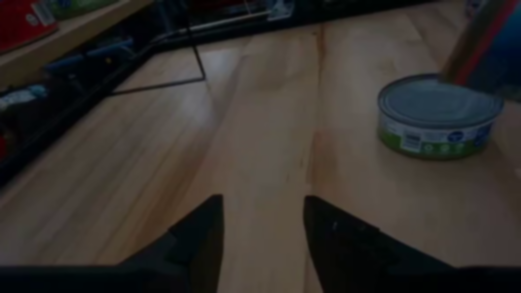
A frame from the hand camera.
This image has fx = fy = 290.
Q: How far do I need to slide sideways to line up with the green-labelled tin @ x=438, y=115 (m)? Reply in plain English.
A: It's 0.136 metres right.
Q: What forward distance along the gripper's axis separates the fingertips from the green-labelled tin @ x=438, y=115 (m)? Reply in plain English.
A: Around 0.114 metres forward.
